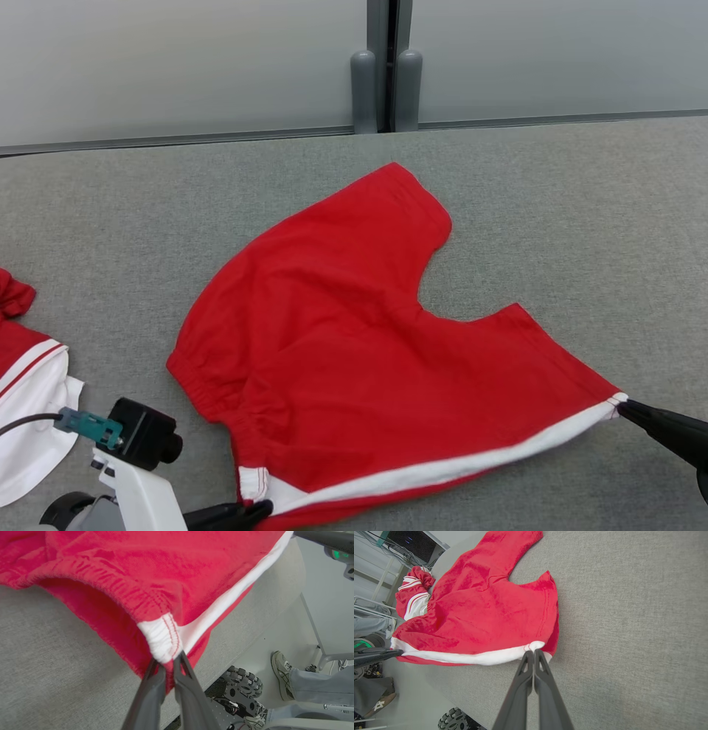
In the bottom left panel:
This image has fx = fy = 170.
please estimate depth for the spot at pixel 324,536
(Unit: mm) Reply in plain English.
About 227 millimeters.
please estimate depth for the studded wheels located at 242,683
(Unit: mm) Reply in plain English.
Its depth is about 480 millimeters.
Which is farther out, the spot at pixel 326,650 or the spot at pixel 172,561? Reply in plain English.
The spot at pixel 326,650 is more distant.
Would you say the garment located at 146,551 is behind the spot at pixel 342,656, depth-wise, from the camera's view? Yes or no?
No
Estimate the distance between the camera and the spot at pixel 321,536. (Unit: mm) Reply in plain English.
Close to 229 millimeters.
